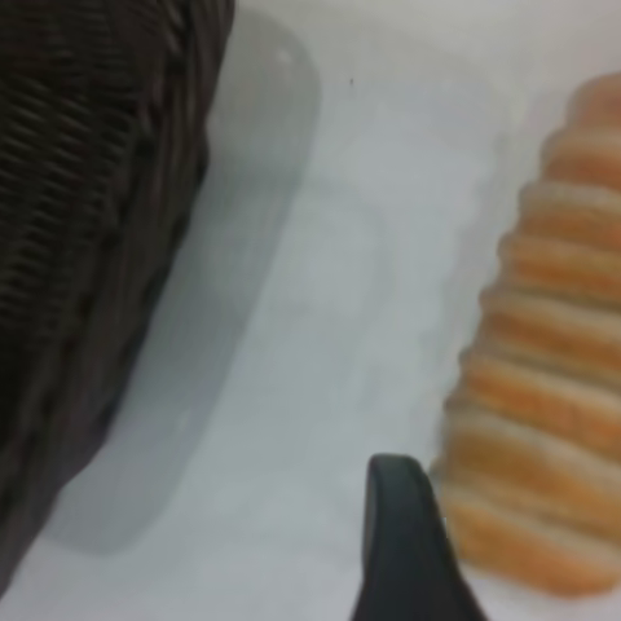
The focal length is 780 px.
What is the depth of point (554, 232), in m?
0.216
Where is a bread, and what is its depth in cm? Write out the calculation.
Pixel: (545, 465)
Endpoints: (545, 145), (545, 589)
Apparent size = 589 - 145 = 444 px
Physical size ≈ 12.2 cm
Depth = focal length · physical size / apparent size = 780 · 12.2 / 444 = 21.4 cm
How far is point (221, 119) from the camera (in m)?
0.290
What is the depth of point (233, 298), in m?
0.282
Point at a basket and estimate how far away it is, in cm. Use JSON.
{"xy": [16, 152], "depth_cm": 29.7}
